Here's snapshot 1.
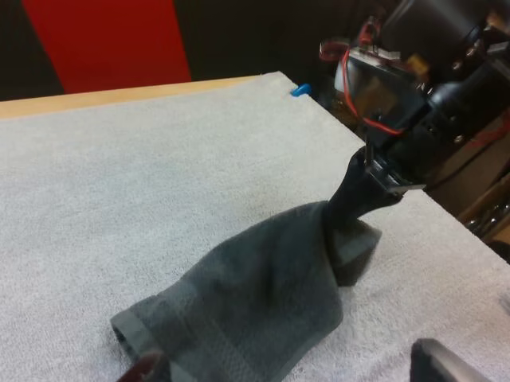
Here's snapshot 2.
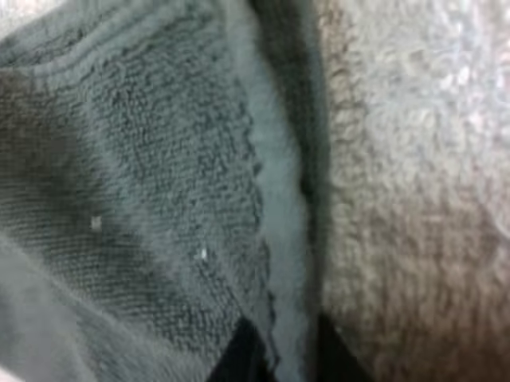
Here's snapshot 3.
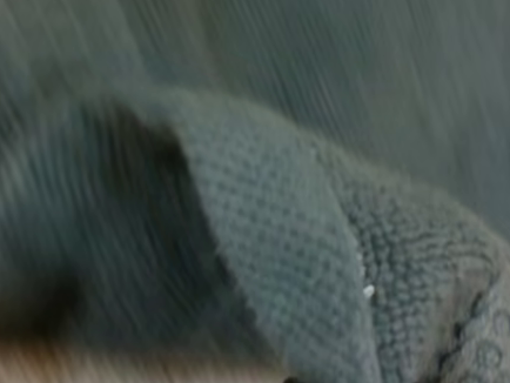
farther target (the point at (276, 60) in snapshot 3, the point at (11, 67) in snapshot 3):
point at (276, 60) in snapshot 3
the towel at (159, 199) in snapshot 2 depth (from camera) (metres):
0.140
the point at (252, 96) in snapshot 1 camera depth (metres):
0.574
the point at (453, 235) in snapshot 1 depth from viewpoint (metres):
0.480
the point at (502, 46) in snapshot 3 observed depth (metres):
0.139
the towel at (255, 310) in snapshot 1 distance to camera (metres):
0.351
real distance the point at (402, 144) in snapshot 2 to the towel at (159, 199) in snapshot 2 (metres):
0.074
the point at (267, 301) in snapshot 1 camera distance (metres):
0.358
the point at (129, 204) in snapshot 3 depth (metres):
0.102
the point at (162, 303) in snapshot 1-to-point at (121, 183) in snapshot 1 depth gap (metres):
0.079
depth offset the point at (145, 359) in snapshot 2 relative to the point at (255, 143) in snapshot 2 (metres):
0.046
